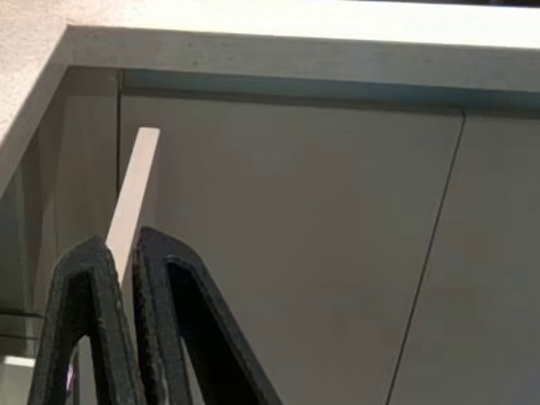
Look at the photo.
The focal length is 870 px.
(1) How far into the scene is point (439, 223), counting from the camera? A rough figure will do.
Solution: 927 mm
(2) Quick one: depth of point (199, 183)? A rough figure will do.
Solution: 905 mm
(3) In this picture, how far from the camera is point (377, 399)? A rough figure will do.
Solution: 1046 mm
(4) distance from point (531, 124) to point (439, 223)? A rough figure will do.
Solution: 125 mm
